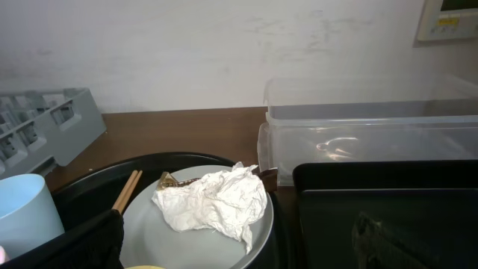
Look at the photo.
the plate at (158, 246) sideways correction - left 92mm
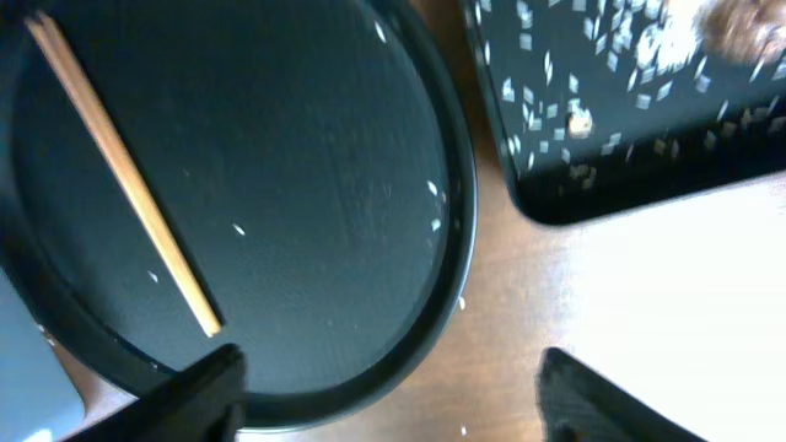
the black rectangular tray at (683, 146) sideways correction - right 164mm
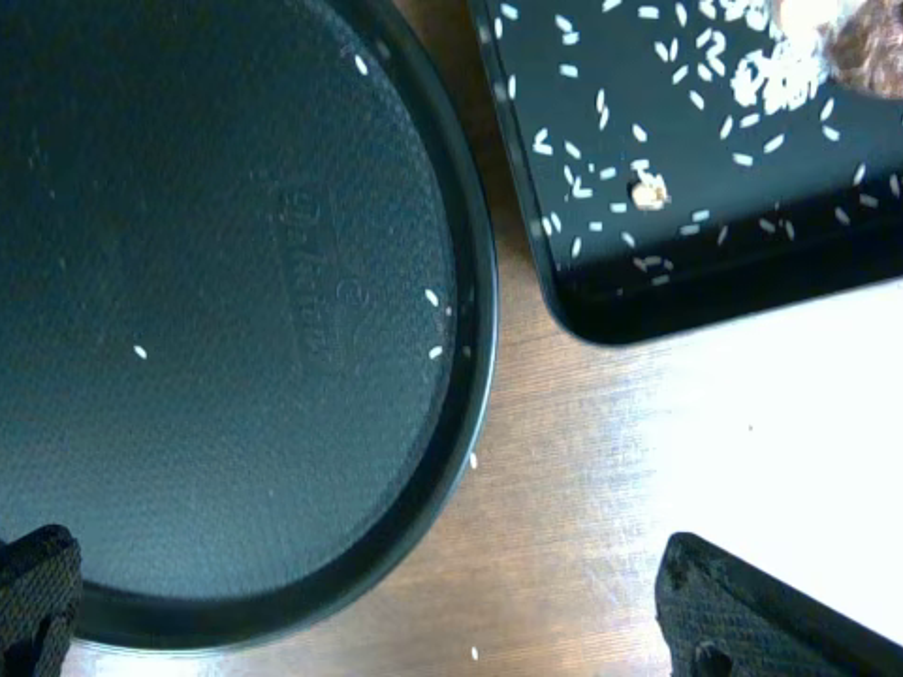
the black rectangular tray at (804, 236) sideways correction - right 166mm
